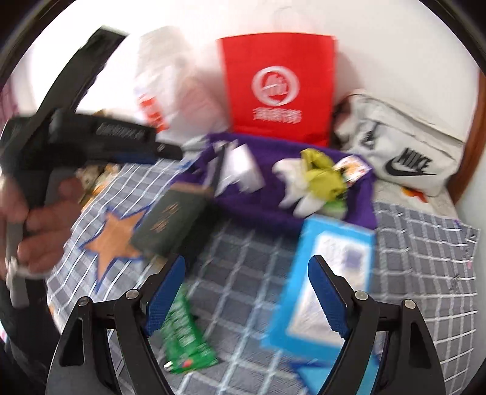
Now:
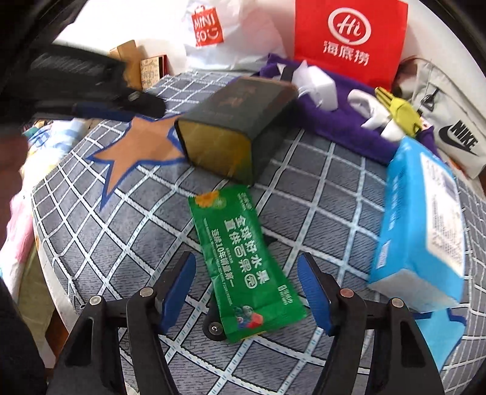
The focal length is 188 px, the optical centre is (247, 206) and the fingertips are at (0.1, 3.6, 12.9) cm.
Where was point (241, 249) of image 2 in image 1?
[177, 323]
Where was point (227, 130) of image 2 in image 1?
[156, 253]
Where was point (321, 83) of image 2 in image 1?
[243, 169]
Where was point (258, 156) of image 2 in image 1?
[188, 254]
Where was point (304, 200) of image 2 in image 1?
[222, 285]
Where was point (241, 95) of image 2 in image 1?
[164, 217]
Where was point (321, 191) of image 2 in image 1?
[235, 277]
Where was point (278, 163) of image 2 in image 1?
[204, 257]
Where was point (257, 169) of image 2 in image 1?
[189, 264]
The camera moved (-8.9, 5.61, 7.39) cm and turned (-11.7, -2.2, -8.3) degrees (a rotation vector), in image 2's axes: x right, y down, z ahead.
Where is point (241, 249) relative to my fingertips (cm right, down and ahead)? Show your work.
Match in image 1: (177, 323)
Lens distortion: too large to triangulate
Depth by eye ≈ 13.8 cm
Right of the camera = (x − centre x) × depth / focal length = (241 − 247) × 13.8 / 188 = -0.4 cm
Down from the camera = (y − centre y) × depth / focal length = (249 − 206) × 13.8 / 188 = 3.2 cm
Offset = (right, down, depth) − fingertips = (-0.4, 3.2, 13.8) − (0.1, 3.6, 12.9) = (-0.5, -0.4, 0.9) cm
If I closed now, would that point be between the fingertips? maybe
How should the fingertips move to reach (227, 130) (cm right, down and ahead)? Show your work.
Match in image 1: (156, 253)
Lens distortion: too large to triangulate
Depth by eye ≈ 12.8 cm
Right of the camera ≈ -1.4 cm
Down from the camera ≈ -5.5 cm
Offset = (right, down, depth) − fingertips = (-1.4, -5.5, 12.8) − (0.1, 3.6, 12.9) = (-1.5, -9.1, -0.1) cm
If I closed now, would that point be between the fingertips? no
